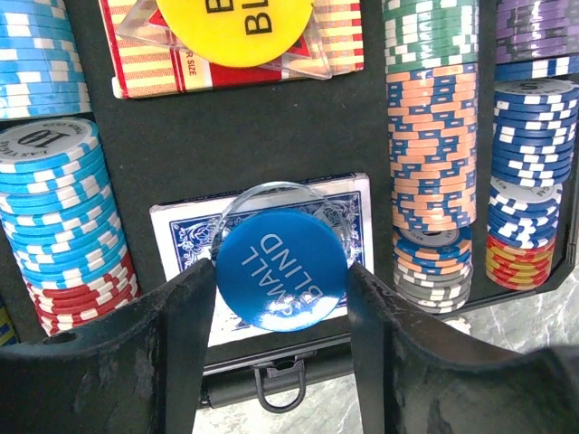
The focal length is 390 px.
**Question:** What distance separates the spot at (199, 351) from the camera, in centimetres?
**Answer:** 12.3 cm

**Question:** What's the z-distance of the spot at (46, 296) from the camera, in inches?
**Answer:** 5.7 in

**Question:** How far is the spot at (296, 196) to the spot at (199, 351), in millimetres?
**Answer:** 68 mm

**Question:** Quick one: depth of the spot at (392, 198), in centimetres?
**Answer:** 17.6 cm

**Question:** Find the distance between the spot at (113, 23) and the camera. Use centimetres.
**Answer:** 13.0 cm

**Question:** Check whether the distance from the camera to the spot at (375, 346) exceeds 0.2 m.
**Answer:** No

